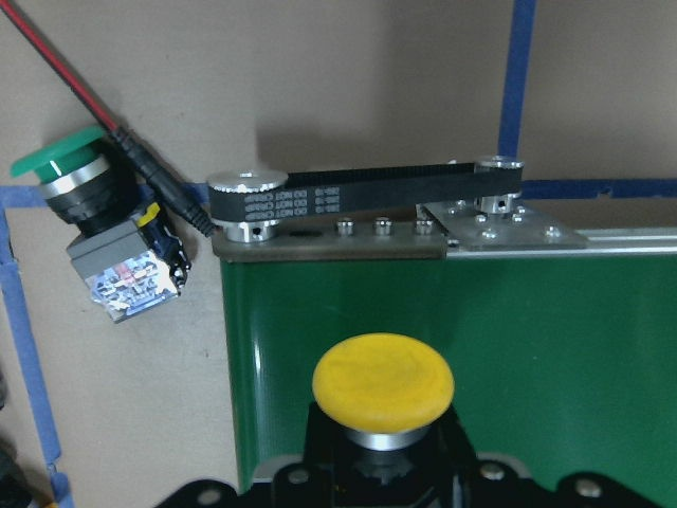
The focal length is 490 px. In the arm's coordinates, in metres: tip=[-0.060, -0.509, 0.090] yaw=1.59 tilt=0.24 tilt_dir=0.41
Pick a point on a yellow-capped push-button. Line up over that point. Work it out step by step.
Yellow-capped push-button: pixel (379, 383)
Going straight down, the gripper lands at: (347, 303)
Offset right in the image ≈ -0.002 m
Offset up in the image ≈ 0.028 m, ignoring height (the point only appears below the landing spot because of the viewpoint)
Image right, in the arm's axes = (cos(yaw), sin(yaw)) = (cos(1.59), sin(1.59)) = (-0.019, 1.000)
Image up, in the arm's axes = (-sin(yaw), cos(yaw)) = (-1.000, -0.019)
Move = offset right × image right + offset up × image up = -0.002 × (-0.019, 1.000) + 0.028 × (-1.000, -0.019) = (-0.028, -0.003) m
Target = tip + move = (-0.060, -0.509) + (-0.028, -0.003) = (-0.088, -0.512) m
Distance to move = √((-0.028)² + (-0.003)²) = 0.028 m
Lined up before moving (within 0.02 m)? 0.028 ≥ 0.02, so no
